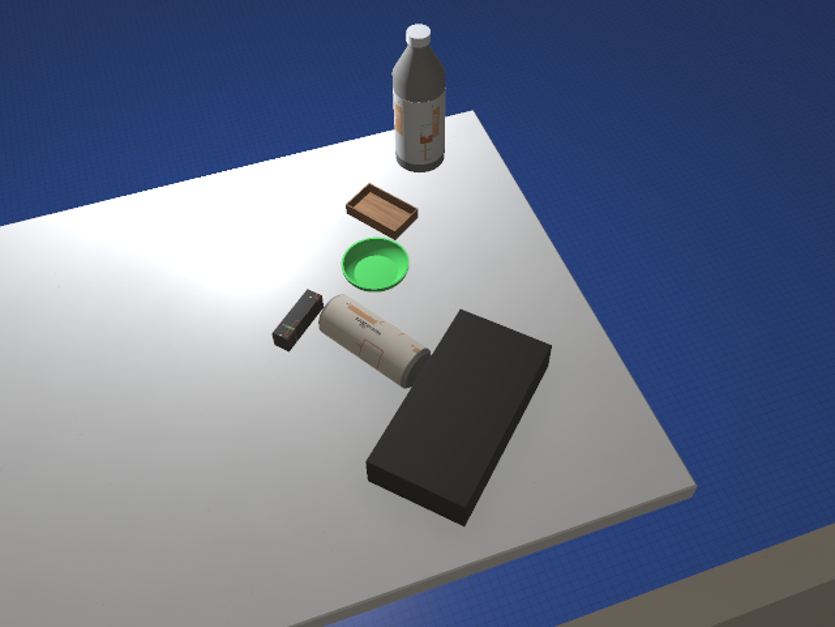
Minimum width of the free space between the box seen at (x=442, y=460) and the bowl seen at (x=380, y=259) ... 9.4 cm
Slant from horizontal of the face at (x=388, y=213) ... 0 degrees
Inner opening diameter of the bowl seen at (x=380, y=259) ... 8.0 cm
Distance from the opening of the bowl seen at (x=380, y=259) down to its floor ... 1.8 cm
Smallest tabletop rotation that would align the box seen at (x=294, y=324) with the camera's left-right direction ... 61 degrees
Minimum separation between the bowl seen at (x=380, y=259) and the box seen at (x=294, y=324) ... 4.0 cm
